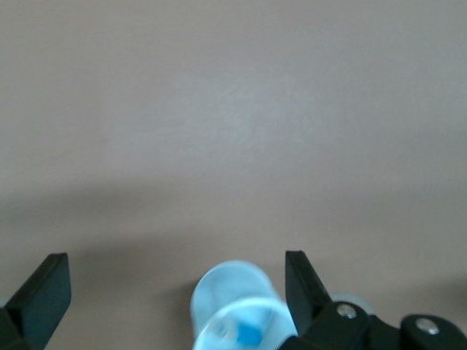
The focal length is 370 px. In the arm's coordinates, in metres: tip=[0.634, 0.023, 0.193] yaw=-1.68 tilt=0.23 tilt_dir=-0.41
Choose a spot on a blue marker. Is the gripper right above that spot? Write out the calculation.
Blue marker: at (247, 336)
Where the gripper would land: (175, 206)
Error right in the picture ≈ 0.065 m
Error up in the picture ≈ -0.119 m
Picture right, in the arm's axes = (cos(yaw), sin(yaw)) = (cos(-1.68), sin(-1.68)) = (-0.109, -0.994)
Picture up, in the arm's axes = (-sin(yaw), cos(yaw)) = (0.994, -0.109)
Move = error right × picture right + error up × picture up = 0.065 × (-0.109, -0.994) + (-0.119) × (0.994, -0.109) = (-0.125, -0.052) m
Target = tip + move = (0.634, 0.023) + (-0.125, -0.052) = (0.509, -0.029) m
Length of the move = √((-0.125)² + (-0.052)²) = 0.135 m
Lined up (within 0.02 m)? 0.135 ≥ 0.02, so no
